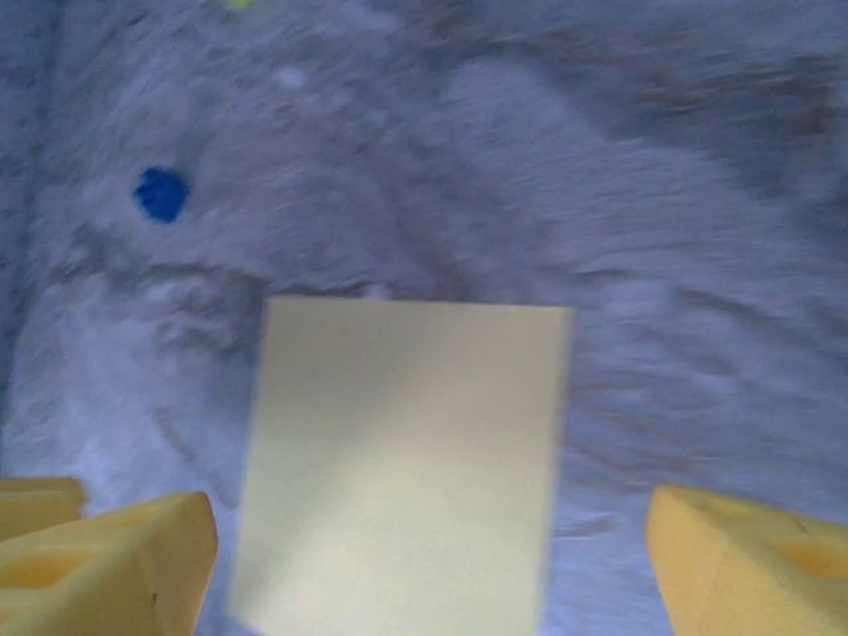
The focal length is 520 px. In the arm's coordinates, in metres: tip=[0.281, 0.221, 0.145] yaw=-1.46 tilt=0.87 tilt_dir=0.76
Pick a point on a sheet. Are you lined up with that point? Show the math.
Sheet: at (406, 464)
Spot straight below the gripper: (630, 466)
Offset right in the image ≈ -0.107 m
Offset up in the image ≈ -0.001 m
Image right, in the arm's axes = (cos(yaw), sin(yaw)) = (cos(-1.46), sin(-1.46)) = (0.111, -0.994)
Image up, in the arm's axes = (-sin(yaw), cos(yaw)) = (0.994, 0.111)
Move = offset right * image right + offset up * image up = -0.107 * (0.111, -0.994) + (-0.001) * (0.994, 0.111) = (-0.013, 0.106) m
Goal = tip + move = (0.281, 0.221) + (-0.013, 0.106) = (0.268, 0.327) m
Distance to move = sqrt((-0.013)^2 + 0.106^2) = 0.107 m
Lined up (within 0.02 m)? 0.107 >= 0.02, so no
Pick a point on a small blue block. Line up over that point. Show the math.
Small blue block: at (160, 194)
Spot straight below the gripper: (630, 466)
Offset right in the image ≈ -0.318 m
Offset up in the image ≈ 0.195 m
Image right, in the arm's axes = (cos(yaw), sin(yaw)) = (cos(-1.46), sin(-1.46)) = (0.111, -0.994)
Image up, in the arm's axes = (-sin(yaw), cos(yaw)) = (0.994, 0.111)
Move = offset right * image right + offset up * image up = -0.318 * (0.111, -0.994) + 0.195 * (0.994, 0.111) = (0.159, 0.338) m
Goal = tip + move = (0.281, 0.221) + (0.159, 0.338) = (0.440, 0.559) m
Distance to move = sqrt(0.159^2 + 0.338^2) = 0.374 m
Lined up already (within 0.02 m)? 0.374 >= 0.02, so no
